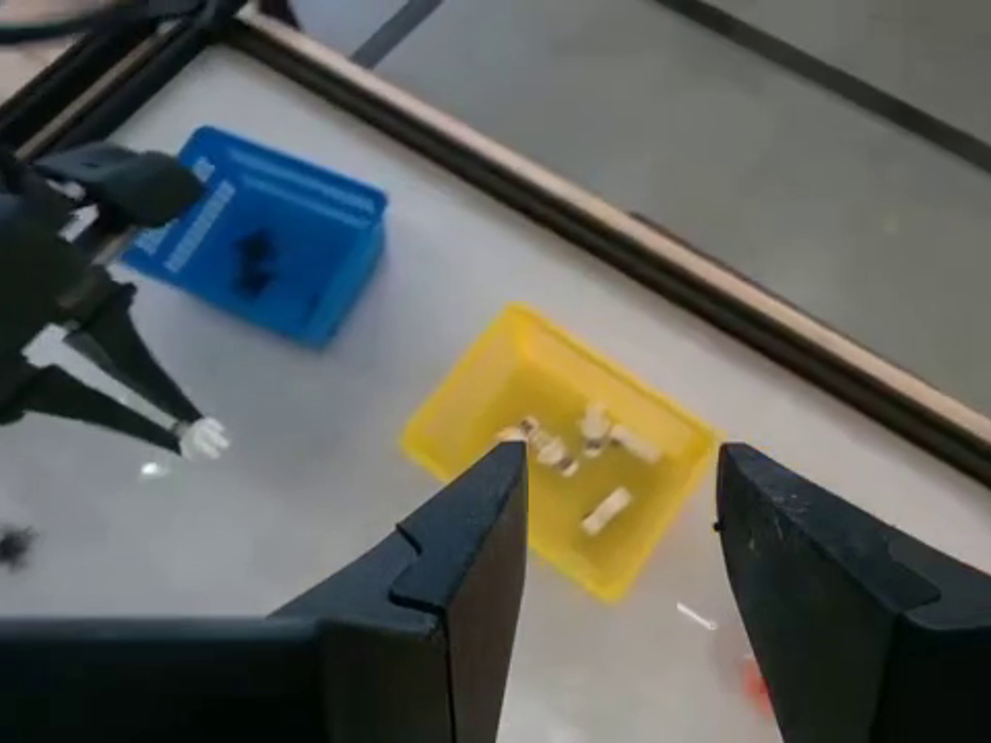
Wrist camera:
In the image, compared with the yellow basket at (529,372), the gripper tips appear lower.
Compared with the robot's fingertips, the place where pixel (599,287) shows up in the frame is higher.
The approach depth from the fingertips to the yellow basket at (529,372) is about 32.4 cm.
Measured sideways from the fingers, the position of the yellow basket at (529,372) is 4.1 cm to the left.
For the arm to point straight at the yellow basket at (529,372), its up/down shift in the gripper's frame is 10.4 cm down.
